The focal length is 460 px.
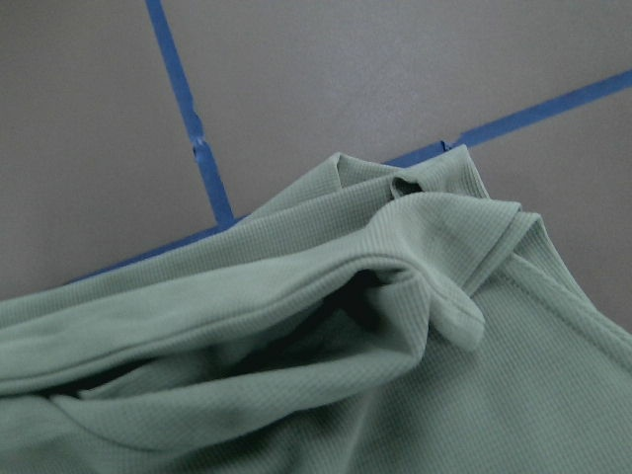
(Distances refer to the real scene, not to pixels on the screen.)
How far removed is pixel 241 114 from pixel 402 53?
0.339 feet

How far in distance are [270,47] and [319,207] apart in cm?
13.0

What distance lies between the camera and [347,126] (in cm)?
25.9

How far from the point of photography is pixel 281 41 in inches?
11.37

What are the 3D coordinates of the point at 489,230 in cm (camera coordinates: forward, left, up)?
(19.8, -7.5, 0.2)

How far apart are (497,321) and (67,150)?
25.7 cm

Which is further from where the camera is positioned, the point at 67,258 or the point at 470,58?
the point at 470,58

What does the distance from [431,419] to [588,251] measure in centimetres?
11.5

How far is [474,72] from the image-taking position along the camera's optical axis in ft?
0.870

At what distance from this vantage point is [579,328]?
198 millimetres

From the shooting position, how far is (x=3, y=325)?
22.1cm

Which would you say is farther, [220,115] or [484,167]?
[220,115]

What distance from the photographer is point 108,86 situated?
29.1cm

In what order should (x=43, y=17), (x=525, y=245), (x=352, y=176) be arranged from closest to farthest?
1. (x=525, y=245)
2. (x=352, y=176)
3. (x=43, y=17)

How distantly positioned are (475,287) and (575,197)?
8.2 centimetres

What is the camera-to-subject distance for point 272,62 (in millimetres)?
283

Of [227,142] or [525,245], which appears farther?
[227,142]

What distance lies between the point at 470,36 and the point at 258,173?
0.503ft

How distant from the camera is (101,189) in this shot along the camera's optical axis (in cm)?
26.3

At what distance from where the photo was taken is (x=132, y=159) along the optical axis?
0.268 meters

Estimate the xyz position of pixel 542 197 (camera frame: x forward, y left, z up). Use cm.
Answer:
(23.4, -11.6, 1.9)

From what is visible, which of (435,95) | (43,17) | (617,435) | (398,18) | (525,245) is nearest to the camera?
(617,435)

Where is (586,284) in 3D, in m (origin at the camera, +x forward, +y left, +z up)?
(0.217, -0.128, -0.023)
